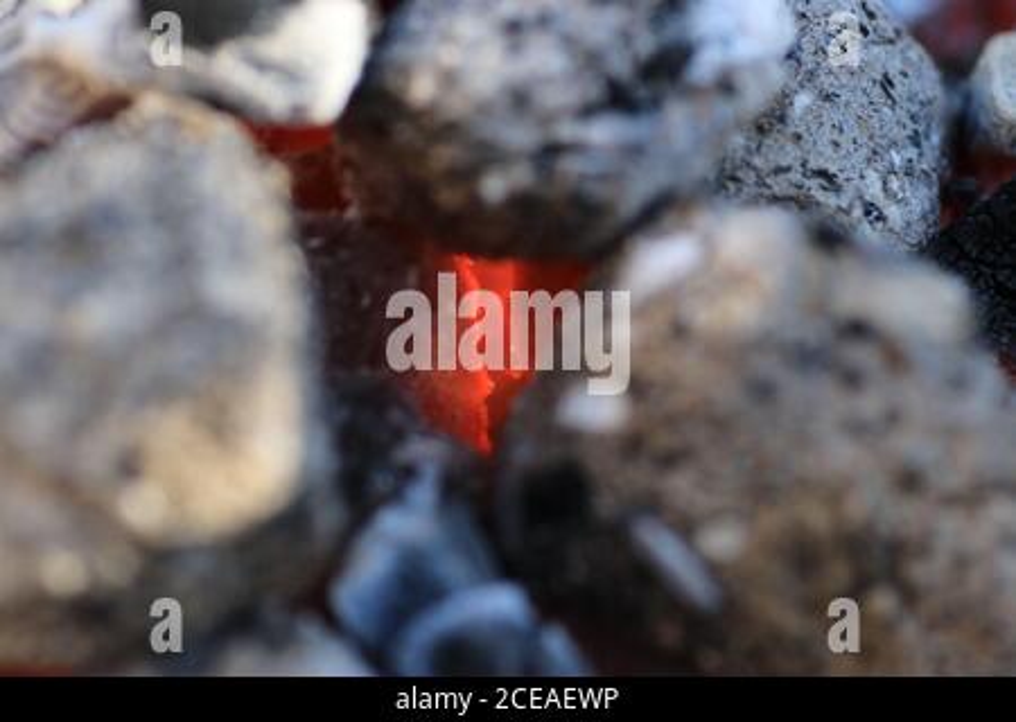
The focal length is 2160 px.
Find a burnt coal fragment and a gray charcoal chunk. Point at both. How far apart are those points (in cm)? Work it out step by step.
Burnt coal fragment: at (427, 556), depth ~ 26.8 cm
Gray charcoal chunk: at (263, 650), depth ~ 25.7 cm
Gap in the image plane ~ 2.2 cm
Depth gap = 26.8 - 25.7 = 1.1 cm
Total distance = sqrt(gap in the image plane**2 + depth gap**2) = sqrt(2.2**2 + 1.1**2) = 2.5 cm
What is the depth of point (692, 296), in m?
0.27
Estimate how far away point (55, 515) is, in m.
0.24
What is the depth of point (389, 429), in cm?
28.2
